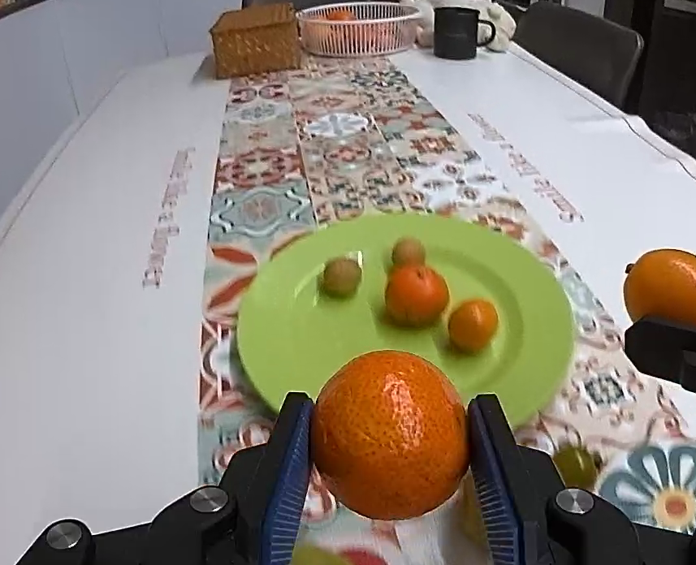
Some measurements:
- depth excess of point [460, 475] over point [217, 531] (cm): 3.3
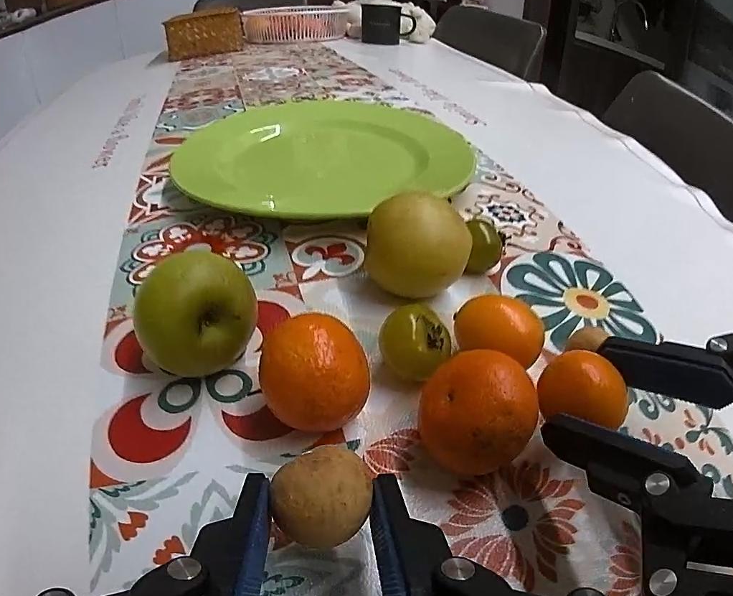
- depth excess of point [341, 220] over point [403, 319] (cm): 10.0
